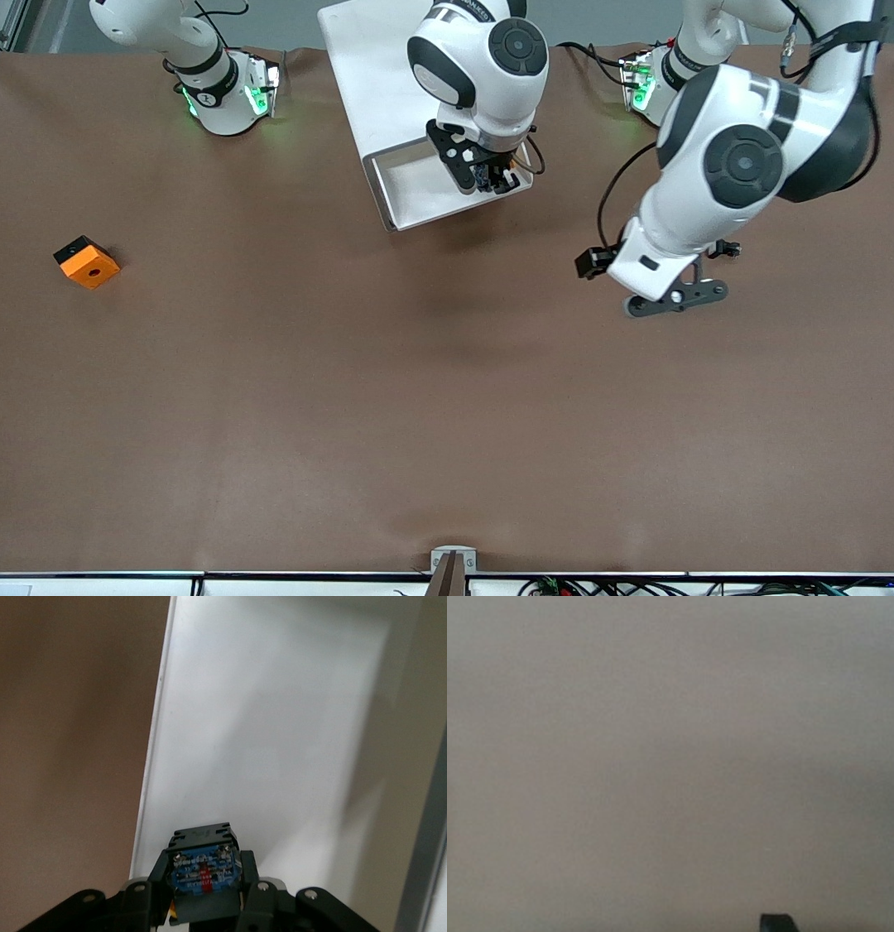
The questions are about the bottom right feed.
What is the distance between the camera and the spot at pixel (686, 918)? Measure in millimetres.
=> 512
What's the spatial distance between the spot at pixel (458, 893) and the spot at pixel (542, 620)? Measure in millimetres.
=> 234
Need depth of the spot at pixel (888, 641) from the camera. Measure in millimetres.
=> 437
I'd like to know the distance between the spot at pixel (552, 893) and the spot at pixel (738, 871). Measure in millimetres.
=> 150
Guess how far the spot at pixel (542, 620) is from the lens. Measure in millimetres.
=> 415
